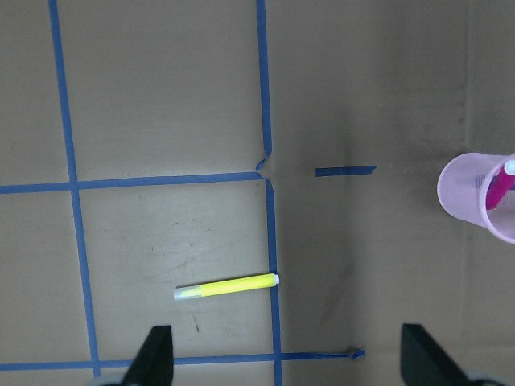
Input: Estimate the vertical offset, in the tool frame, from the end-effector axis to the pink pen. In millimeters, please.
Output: up 42 mm
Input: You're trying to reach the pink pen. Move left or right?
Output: right
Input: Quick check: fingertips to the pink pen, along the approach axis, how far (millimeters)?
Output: 220 mm
